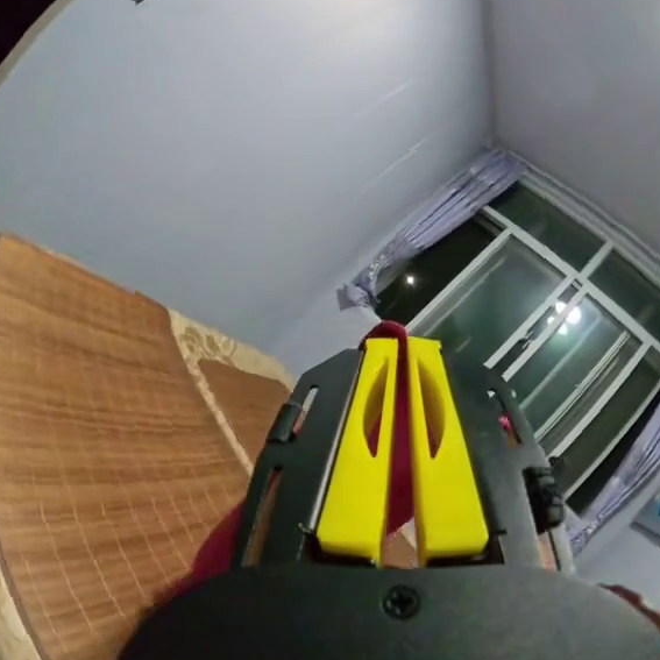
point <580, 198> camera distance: 307 centimeters
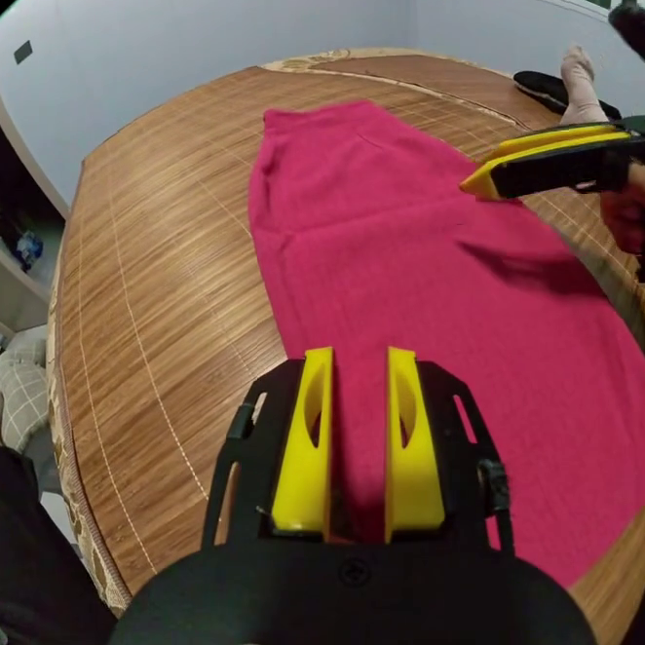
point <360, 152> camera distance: 41 centimeters
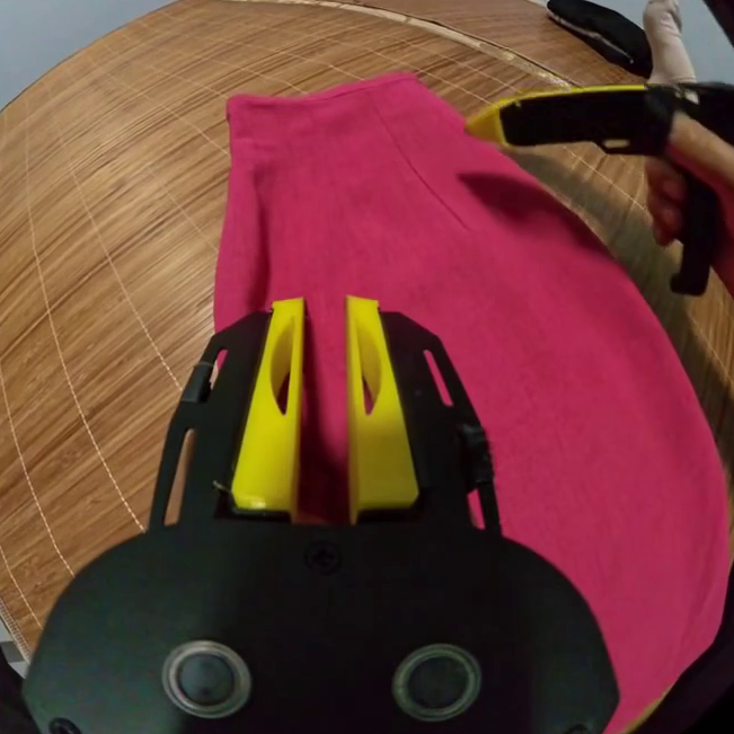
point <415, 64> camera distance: 34 centimeters
